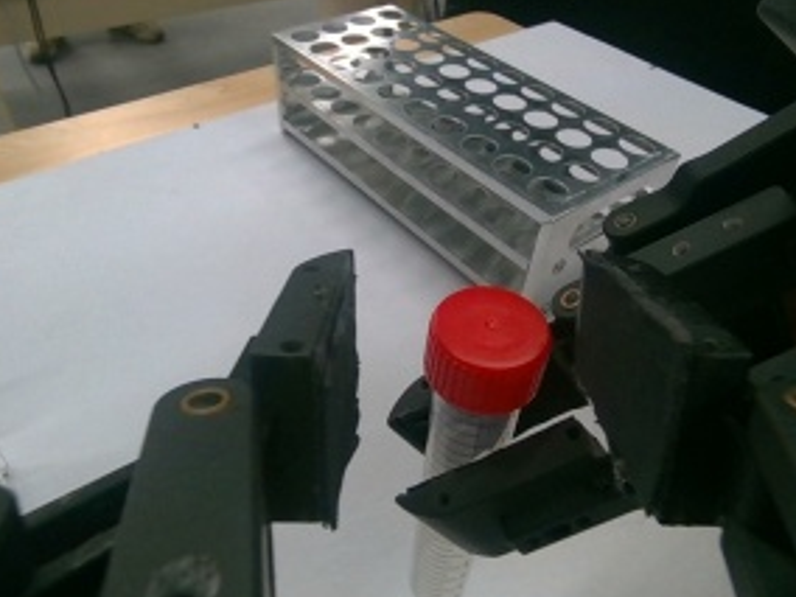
1. For this image, determine the depth of the red cap at (486,354).
3.9 inches
2. Compared to 1.6 inches, is the red cap at (486,354) wider?
no
